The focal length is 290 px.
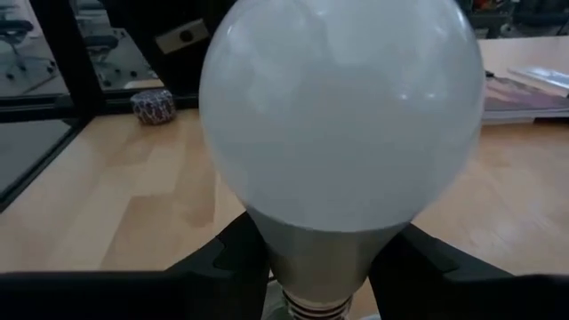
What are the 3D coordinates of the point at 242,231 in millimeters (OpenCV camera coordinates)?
(-12, 19, 78)

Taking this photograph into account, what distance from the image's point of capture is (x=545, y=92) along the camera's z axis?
450mm

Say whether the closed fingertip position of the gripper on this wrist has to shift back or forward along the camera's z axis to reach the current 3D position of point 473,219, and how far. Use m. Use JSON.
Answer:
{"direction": "forward", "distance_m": 0.152}

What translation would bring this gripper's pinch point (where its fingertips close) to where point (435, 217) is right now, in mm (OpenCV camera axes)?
(127, 33, 155)

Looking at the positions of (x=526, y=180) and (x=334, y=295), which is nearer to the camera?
(x=334, y=295)

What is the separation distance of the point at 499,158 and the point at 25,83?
395.6 cm

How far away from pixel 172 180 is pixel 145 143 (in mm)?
105

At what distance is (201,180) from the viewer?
12.38 inches

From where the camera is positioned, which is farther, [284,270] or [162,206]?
[162,206]

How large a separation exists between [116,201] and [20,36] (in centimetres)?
455.5

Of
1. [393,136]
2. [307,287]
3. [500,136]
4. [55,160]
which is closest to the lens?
[393,136]

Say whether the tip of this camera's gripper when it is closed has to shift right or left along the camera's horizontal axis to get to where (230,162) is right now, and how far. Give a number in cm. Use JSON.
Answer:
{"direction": "left", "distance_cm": 2.2}

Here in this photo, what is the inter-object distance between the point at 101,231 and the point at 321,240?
25.6cm

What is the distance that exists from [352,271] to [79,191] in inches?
12.70

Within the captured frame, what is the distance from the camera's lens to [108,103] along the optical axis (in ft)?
1.52

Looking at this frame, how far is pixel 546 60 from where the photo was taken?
0.72m

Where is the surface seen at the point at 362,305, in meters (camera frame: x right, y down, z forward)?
(0.052, 0.097, 0.193)

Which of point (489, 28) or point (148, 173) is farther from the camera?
point (489, 28)

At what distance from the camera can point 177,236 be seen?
0.25 meters

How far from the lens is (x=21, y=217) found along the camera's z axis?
0.882 feet

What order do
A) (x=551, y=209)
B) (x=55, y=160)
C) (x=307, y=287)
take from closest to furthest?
(x=307, y=287) → (x=551, y=209) → (x=55, y=160)

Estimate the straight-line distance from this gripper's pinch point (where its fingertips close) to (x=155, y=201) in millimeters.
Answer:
226

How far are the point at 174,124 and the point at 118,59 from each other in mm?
3191

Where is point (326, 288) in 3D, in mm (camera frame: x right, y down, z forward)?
(12, 36, 82)

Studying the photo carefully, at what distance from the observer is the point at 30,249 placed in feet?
0.77

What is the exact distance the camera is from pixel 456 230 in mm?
250

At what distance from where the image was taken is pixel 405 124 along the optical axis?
0.174 feet
